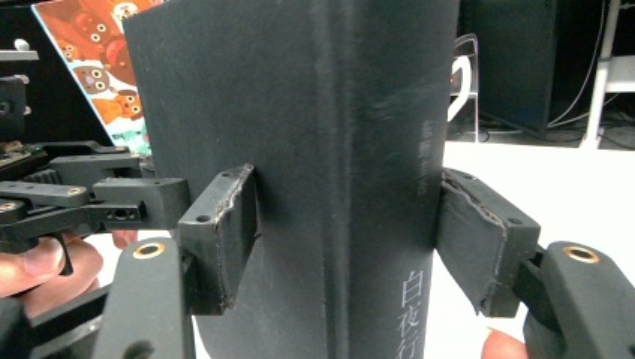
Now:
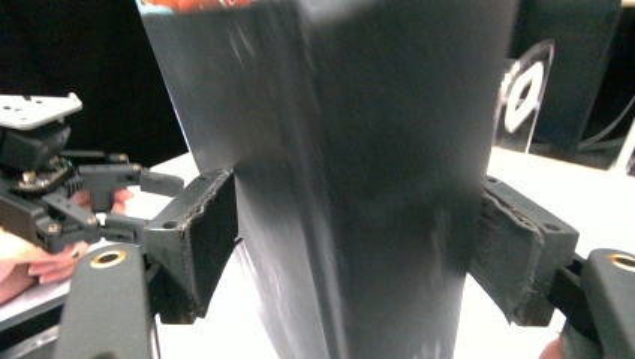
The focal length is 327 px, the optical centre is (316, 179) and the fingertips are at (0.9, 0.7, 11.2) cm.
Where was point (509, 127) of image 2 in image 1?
[450, 117]
